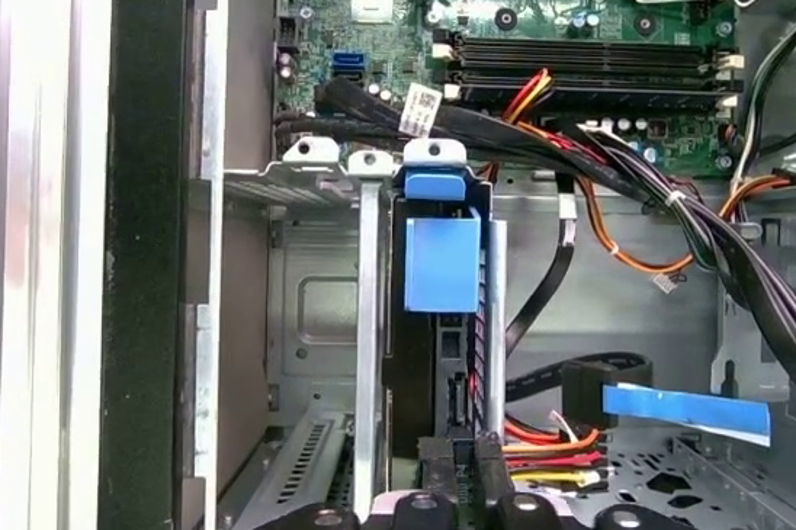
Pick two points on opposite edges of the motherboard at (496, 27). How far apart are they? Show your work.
Real size ≈ 24.0 cm
Edge pixels: (278, 27), (732, 27)
Size in pixels = 732 - 278 = 454 px
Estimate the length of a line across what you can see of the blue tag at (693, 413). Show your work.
Real size ≈ 3.4 cm
Edge pixels: (601, 400), (770, 425)
Size in pixels = sqrt((770 - 601)^2 + (425 - 400)^2) = 171 px
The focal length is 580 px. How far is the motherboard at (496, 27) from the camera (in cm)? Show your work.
Distance = focal length * real size / size in pixels = 580 * 24.0 / 454 = 30.7 cm
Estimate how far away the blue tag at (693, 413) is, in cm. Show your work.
Distance = focal length * real size / size in pixels = 580 * 3.4 / 171 = 11.5 cm
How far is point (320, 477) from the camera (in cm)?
22.6
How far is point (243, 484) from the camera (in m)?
0.23
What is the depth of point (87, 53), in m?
0.31
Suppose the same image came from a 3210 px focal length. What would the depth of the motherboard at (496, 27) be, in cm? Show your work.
Distance = focal length * real size / size in pixels = 3210 * 24.0 / 454 = 169.7 cm
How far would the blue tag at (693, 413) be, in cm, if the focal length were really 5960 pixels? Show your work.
Distance = focal length * real size / size in pixels = 5960 * 3.4 / 171 = 118.5 cm
